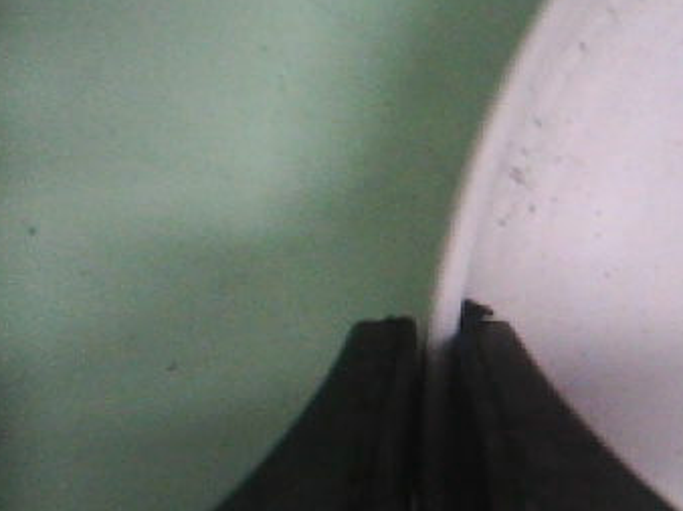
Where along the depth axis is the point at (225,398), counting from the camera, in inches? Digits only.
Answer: 5.9
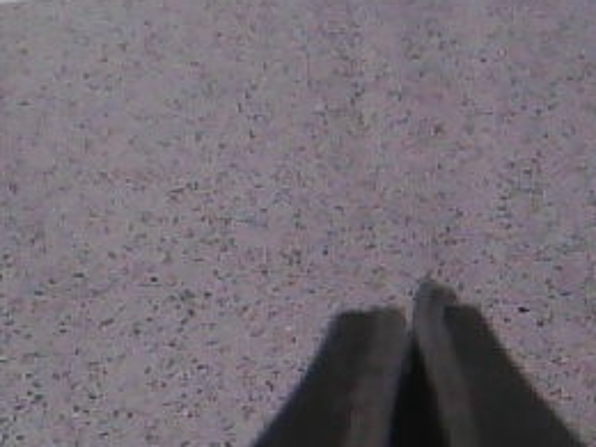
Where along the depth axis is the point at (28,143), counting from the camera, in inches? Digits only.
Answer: 20.5
